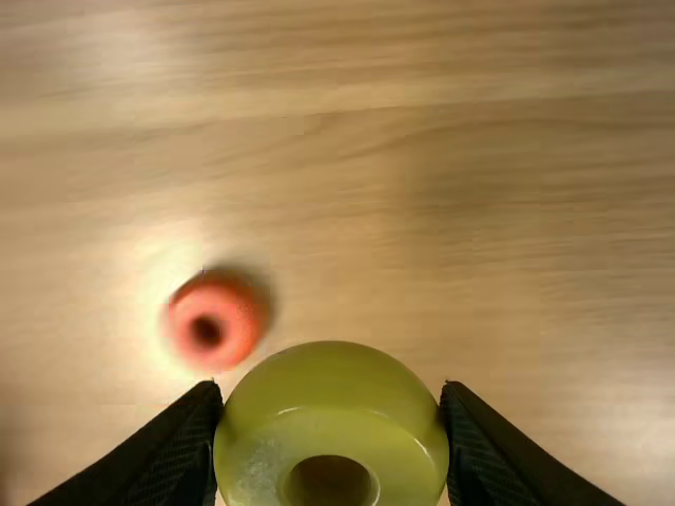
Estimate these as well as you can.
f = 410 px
**Give me the depth of the surface at column 142, row 409. Use millimetres. A rough figure will do.**
210

**Can you tell me whether the surface at column 187, row 98 or the surface at column 581, row 469 is closer to the camera?**
surface at column 187, row 98

**The surface at column 645, row 130 vs the surface at column 146, row 479: is the first one farther from the camera?**
yes

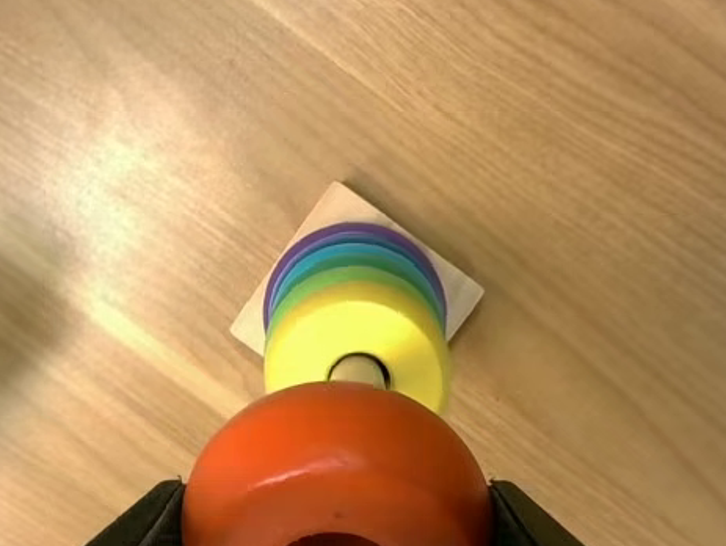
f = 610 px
**Give me the depth of the surface at column 643, row 292. Use millimetres. A rough figure will do.**
292

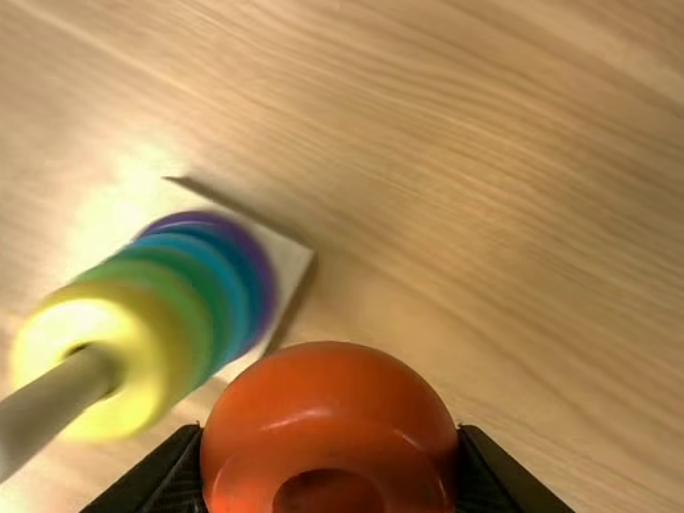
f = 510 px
**Give me the depth of the surface at column 408, row 442. Use millimetres. A rough figure will do.**
74

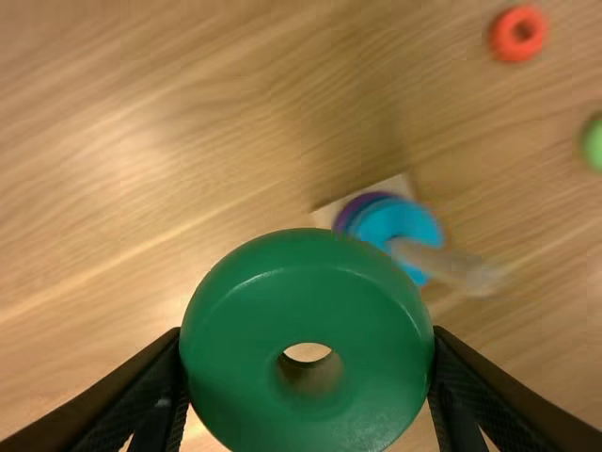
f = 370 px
**Give me the depth of the surface at column 254, row 173. Use millimetres. A rough figure will do.**
311

